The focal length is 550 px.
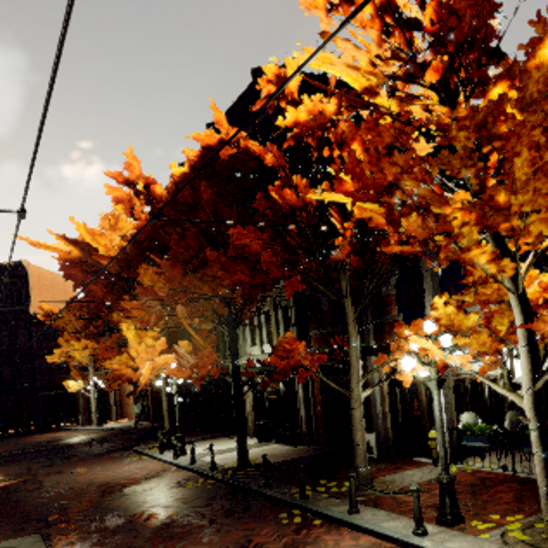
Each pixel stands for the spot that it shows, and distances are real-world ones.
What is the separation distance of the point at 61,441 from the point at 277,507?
25925 millimetres

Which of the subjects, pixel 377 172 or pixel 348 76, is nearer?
pixel 377 172

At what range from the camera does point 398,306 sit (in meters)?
16.5

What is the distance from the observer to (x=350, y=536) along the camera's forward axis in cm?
961

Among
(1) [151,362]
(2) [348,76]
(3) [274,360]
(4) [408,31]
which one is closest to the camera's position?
(4) [408,31]

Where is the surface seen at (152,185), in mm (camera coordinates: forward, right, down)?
(17621, -3548, -2505)

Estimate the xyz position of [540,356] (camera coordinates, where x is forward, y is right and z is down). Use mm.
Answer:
(8265, 4209, 1317)

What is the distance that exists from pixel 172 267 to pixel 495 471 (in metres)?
10.2

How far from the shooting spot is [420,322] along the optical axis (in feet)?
41.7

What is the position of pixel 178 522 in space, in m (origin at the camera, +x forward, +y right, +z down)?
(12.07, -2.14, 5.64)

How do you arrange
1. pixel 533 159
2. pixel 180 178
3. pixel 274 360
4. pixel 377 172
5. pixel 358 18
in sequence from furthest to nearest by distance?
pixel 180 178 > pixel 274 360 > pixel 358 18 > pixel 377 172 > pixel 533 159

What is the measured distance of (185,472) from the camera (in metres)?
18.4

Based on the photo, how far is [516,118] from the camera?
21.3 feet

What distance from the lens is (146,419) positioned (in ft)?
133

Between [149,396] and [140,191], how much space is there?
24.3 meters

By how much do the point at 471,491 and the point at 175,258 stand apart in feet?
34.2

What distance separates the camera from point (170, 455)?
22.0 metres

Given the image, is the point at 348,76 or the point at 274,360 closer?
the point at 348,76

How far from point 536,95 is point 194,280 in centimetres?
1139

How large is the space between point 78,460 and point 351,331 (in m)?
17.0

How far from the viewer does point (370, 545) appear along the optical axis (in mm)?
9001

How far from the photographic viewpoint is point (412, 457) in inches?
621

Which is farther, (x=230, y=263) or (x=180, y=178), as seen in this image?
(x=180, y=178)
